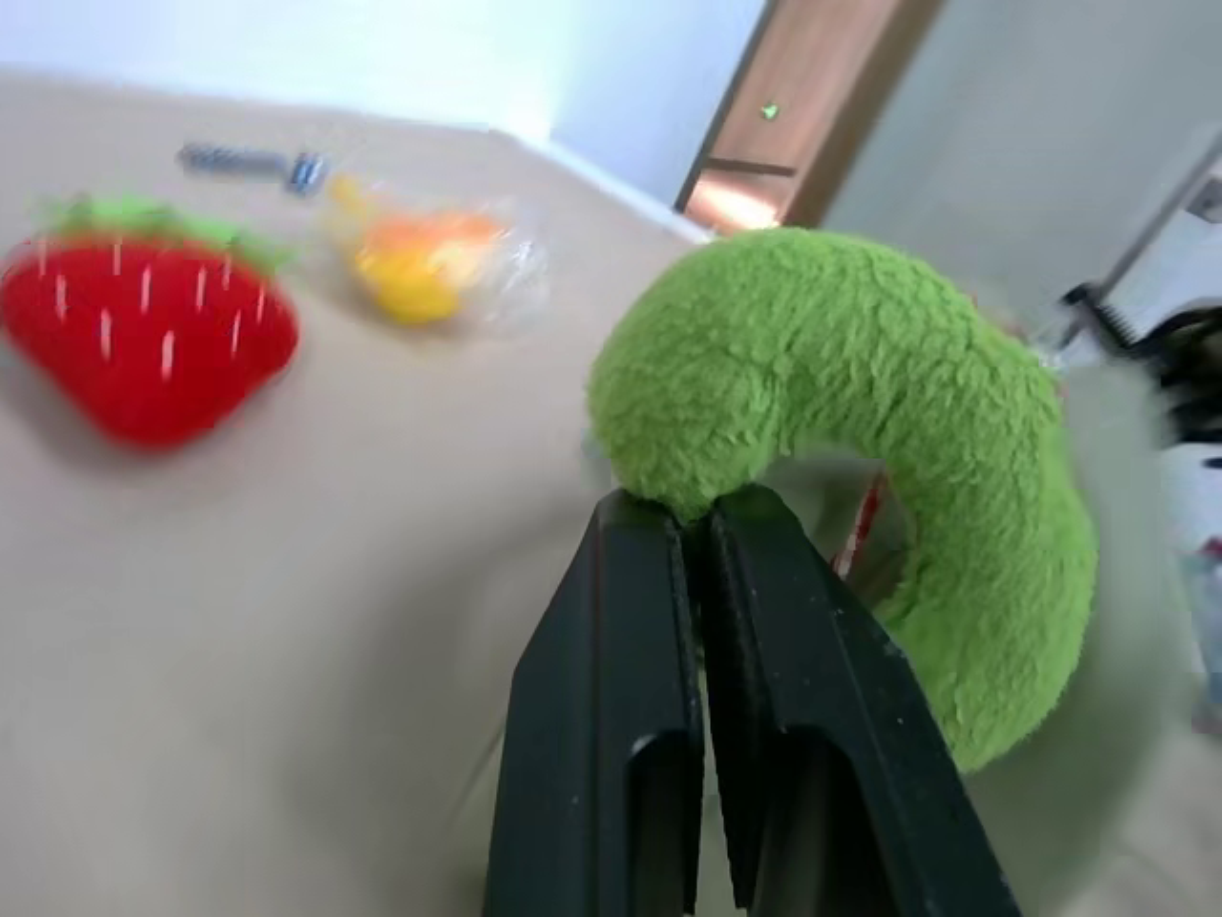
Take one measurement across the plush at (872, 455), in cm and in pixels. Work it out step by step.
Physical span ~ 6.4 cm
Opposite edges: (661, 278), (1084, 633)
Span in pixels = sqrt((1084 - 661)**2 + (633 - 278)**2) = 552 px
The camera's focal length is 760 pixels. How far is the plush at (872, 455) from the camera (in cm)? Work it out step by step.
Distance = focal length * physical span / span in pixels = 760 * 6.4 / 552 = 8.8 cm
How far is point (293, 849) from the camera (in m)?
0.175
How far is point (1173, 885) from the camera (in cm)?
28.1
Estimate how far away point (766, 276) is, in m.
0.083
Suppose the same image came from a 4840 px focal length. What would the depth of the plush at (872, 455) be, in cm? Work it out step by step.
Distance = focal length * physical span / span in pixels = 4840 * 6.4 / 552 = 56.1 cm
